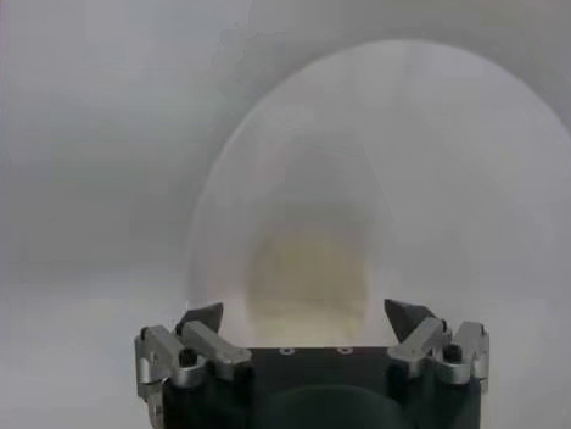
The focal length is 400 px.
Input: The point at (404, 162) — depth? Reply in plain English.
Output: Along the camera's viewing axis, the point at (404, 162) is 28.7 centimetres out.
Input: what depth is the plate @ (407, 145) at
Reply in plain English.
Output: From where the picture was taken, the plate @ (407, 145) is about 28.6 centimetres away.
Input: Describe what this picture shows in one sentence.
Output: A black and silver robot gripper is held open above a blurry, pale yellowish item on a white, plate-like surface.
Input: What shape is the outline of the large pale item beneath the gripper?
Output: Round or oval
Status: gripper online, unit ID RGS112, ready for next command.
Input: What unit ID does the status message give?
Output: RGS112
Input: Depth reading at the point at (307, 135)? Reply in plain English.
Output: Measured from the camera, the point at (307, 135) is 26.3 centimetres away.
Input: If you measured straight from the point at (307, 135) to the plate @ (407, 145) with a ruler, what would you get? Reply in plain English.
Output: A string stretched from the point at (307, 135) to the plate @ (407, 145) would measure 7.6 centimetres.
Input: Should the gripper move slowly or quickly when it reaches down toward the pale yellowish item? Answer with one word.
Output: Slowly
